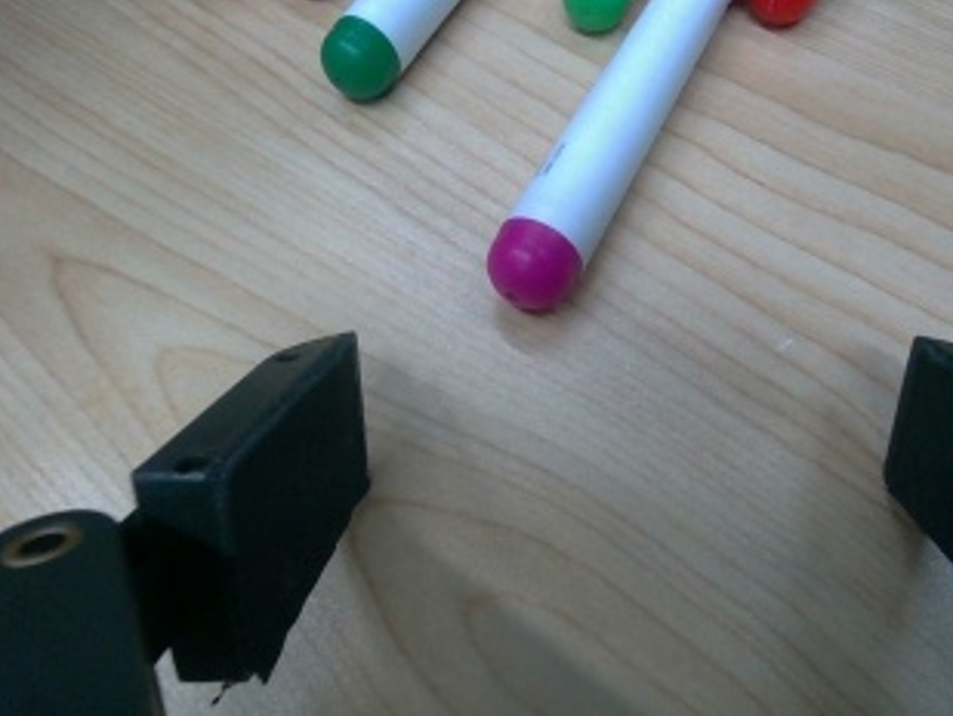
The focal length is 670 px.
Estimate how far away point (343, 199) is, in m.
0.128
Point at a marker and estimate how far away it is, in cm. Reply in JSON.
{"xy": [553, 229], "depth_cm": 10.8}
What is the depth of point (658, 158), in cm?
13.2
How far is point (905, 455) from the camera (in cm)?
9.0
